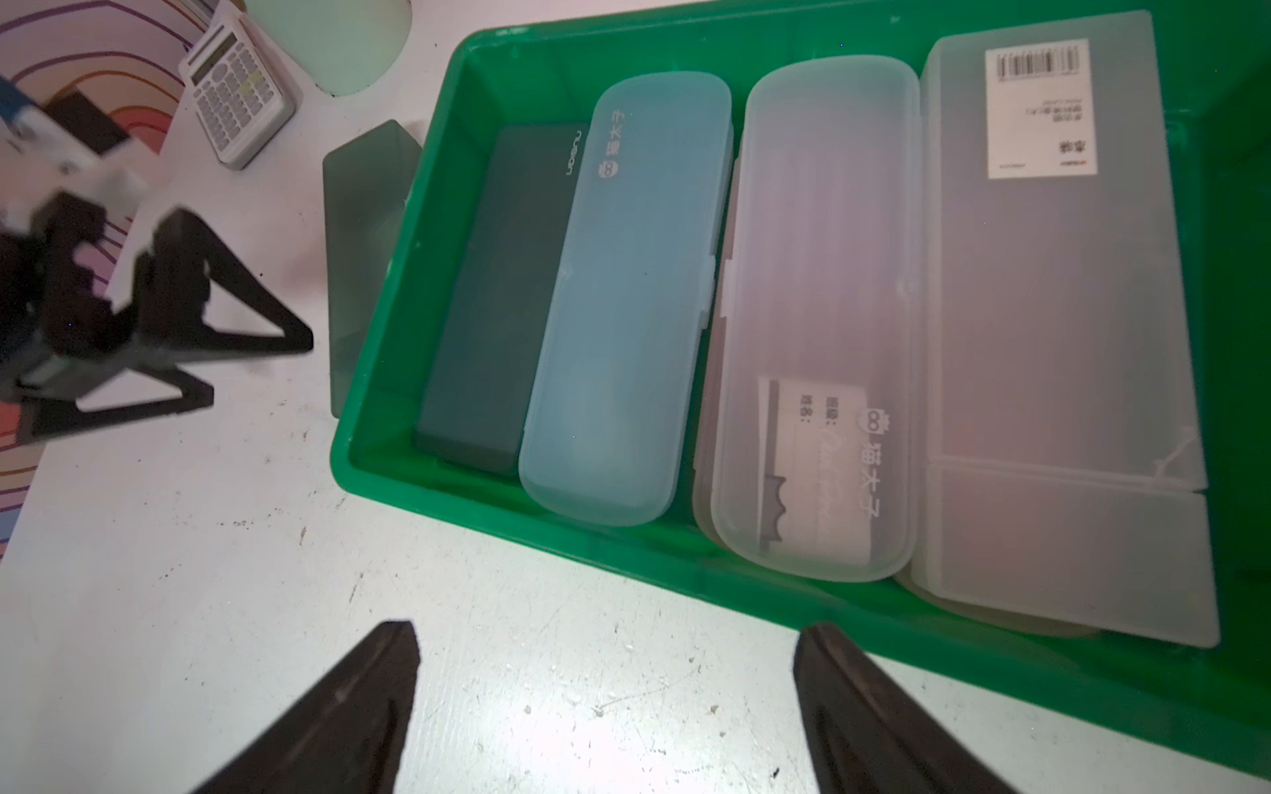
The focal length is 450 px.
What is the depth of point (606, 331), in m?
0.22
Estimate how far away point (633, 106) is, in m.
0.24
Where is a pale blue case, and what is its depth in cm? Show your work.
Position in the image: (629, 312)
Edge pixels: (557, 280), (709, 309)
Size in the image = √((709 - 557)² + (309 - 280)²) = 155 px
Physical size ≈ 8.1 cm
Distance from the camera = focal length × physical size / size in the image = 450 × 8.1 / 155 = 23.5 cm
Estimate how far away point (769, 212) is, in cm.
20.8
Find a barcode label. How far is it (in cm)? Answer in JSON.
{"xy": [1043, 61], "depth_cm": 18.2}
